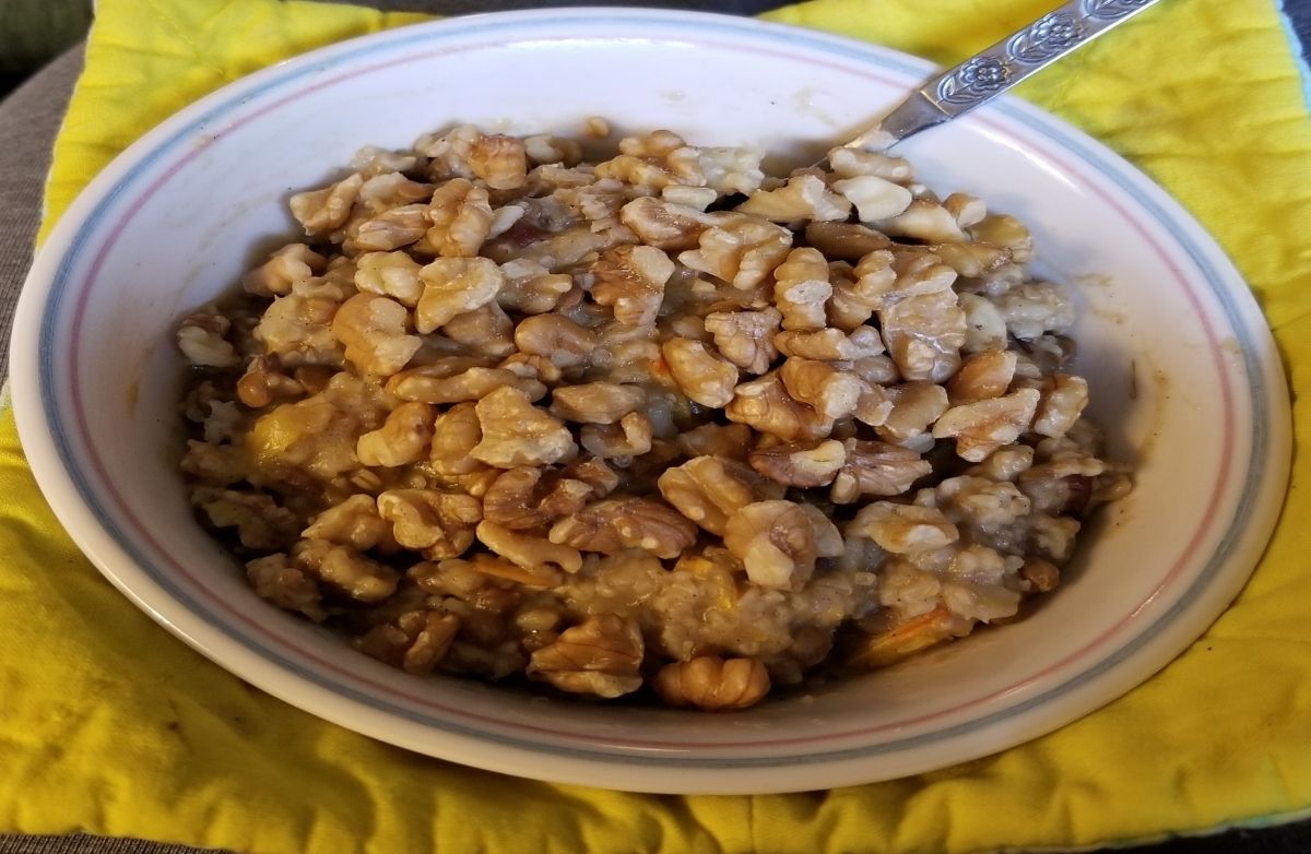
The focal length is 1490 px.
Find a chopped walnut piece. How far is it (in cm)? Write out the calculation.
Position in the image: (459, 384)
Opposite edges: (387, 384), (544, 386)
Span in pixels = √((544 − 387)² + (386 − 384)²) = 157 px
Real span ≈ 2.3 cm
Distance = focal length × real span ÷ span in pixels = 1490 × 2.3 ÷ 157 = 21.8 cm
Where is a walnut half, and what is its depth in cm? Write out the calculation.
Position in the image: (592, 657)
Opposite edges: (527, 671), (644, 650)
Span in pixels = √((644 − 527)² + (671 − 650)²) = 119 px
Real span ≈ 1.7 cm
Distance = focal length × real span ÷ span in pixels = 1490 × 1.7 ÷ 119 = 21.3 cm
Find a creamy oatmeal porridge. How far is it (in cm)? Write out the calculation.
Position in the image: (642, 414)
Opposite edges: (184, 401), (1095, 434)
Span in pixels = √((1095 − 184)² + (434 − 401)²) = 912 px
Real span ≈ 13.9 cm
Distance = focal length × real span ÷ span in pixels = 1490 × 13.9 ÷ 912 = 22.7 cm
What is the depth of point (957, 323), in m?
0.234
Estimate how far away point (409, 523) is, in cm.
21.4
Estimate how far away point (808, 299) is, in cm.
22.8
